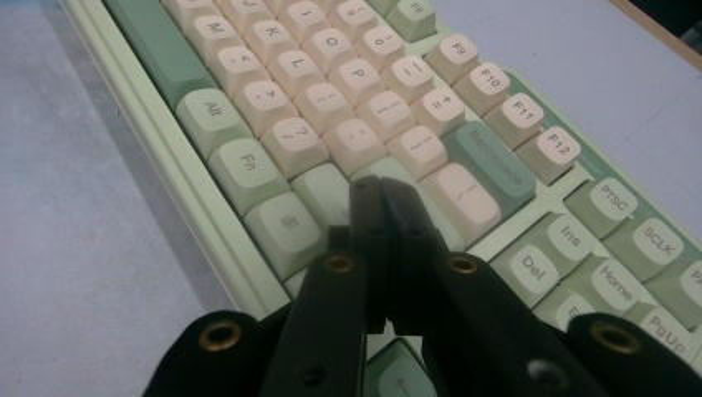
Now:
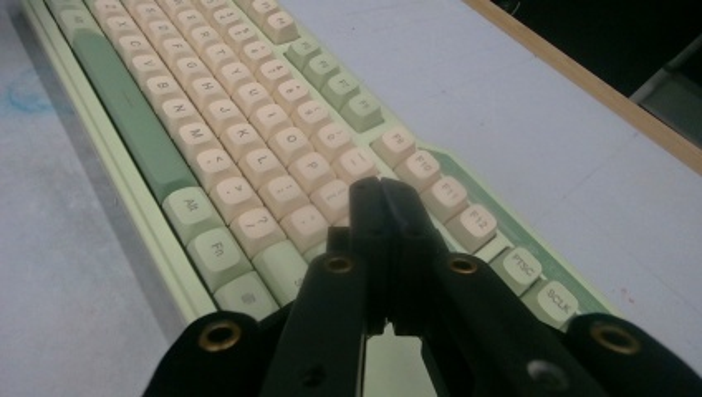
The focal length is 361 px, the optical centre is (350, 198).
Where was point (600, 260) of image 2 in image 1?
[669, 208]
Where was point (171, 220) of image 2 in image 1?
[188, 128]
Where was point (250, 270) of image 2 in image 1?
[289, 191]
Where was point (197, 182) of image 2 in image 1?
[218, 85]
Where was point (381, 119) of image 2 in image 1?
[434, 30]
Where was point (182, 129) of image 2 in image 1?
[199, 21]
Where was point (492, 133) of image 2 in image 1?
[546, 65]
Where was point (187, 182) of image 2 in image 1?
[206, 83]
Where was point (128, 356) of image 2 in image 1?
[139, 290]
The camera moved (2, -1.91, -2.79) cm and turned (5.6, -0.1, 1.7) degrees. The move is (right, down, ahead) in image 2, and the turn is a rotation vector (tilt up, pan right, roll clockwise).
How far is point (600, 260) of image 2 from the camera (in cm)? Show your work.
In image 1: (669, 208)
Lens distortion: small
Without the rotation = (669, 208) rotated by (-5.6, 0.1, -1.7) degrees = (673, 234)
Shift in x = 673 − 600 = 73 px
Pixels from centre = 673 − 350 = 323 px
Depth = (focal length × move right − pixels from centre × move ahead) ÷ shift = (361 × 2 − 323 × (-2.79)) ÷ 73 = (722 − (-901.17)) ÷ 73 = 1623.17 ÷ 73 = 22.2 cm
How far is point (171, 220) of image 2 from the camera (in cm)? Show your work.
In image 1: (188, 128)
Lens distortion: small
Without the rotation = (188, 128) rotated by (-5.6, 0.1, -1.7) degrees = (189, 169)
Shift in y = 169 − 220 = -51 px
Pixels from centre = 169 − 198 = -29 px
Depth = (focal length × move down − pixels from centre × move ahead) ÷ shift = (361 × (-1.91) − (-29) × (-2.79)) ÷ (-51) = (-689.51 − 80.91) ÷ (-51) = -770.42 ÷ (-51) = 15.1 cm
